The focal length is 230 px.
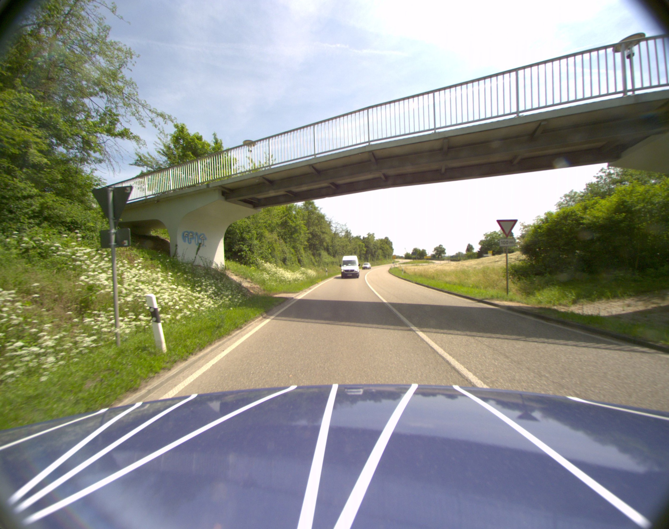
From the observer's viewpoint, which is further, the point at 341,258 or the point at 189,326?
the point at 341,258

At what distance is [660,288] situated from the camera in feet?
25.3

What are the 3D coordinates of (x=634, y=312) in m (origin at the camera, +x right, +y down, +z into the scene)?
(8.72, 1.33, 6.86)

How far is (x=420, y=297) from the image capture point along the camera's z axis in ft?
38.5

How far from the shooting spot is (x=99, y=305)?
522cm

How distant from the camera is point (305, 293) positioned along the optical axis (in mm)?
13776

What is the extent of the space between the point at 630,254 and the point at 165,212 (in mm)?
20900

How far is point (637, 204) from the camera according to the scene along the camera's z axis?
8769 millimetres

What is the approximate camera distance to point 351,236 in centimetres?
7873

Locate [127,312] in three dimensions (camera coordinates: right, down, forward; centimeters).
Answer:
(-484, 106, 545)

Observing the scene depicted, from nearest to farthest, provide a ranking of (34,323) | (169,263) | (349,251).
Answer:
(34,323) < (169,263) < (349,251)

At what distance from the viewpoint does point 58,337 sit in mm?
4311

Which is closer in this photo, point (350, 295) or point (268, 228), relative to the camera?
point (350, 295)

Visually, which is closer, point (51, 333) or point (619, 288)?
point (51, 333)

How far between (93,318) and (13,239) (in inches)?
119

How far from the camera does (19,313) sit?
4387mm

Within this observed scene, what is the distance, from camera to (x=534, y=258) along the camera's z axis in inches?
491

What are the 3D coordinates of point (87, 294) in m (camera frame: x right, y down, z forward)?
(-5.45, 0.59, 5.15)

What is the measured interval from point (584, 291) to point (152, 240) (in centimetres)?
2234

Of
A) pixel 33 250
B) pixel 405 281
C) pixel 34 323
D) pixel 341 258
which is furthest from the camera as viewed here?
pixel 341 258

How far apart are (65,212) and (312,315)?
851cm

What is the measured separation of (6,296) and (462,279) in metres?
18.7

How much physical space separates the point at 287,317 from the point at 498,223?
28.6 feet
